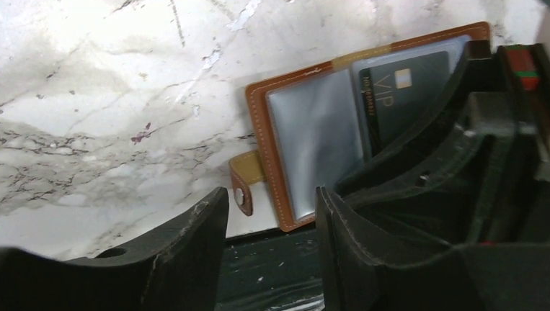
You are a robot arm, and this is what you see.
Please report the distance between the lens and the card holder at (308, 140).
Approx. 0.200 meters

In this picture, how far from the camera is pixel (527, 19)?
Approx. 0.228 meters

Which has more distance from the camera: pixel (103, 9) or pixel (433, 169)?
Pixel (103, 9)

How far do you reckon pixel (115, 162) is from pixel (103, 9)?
Approx. 0.080 meters

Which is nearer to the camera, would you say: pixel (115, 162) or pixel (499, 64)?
Pixel (499, 64)

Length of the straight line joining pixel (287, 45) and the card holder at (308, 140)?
Approx. 0.059 meters

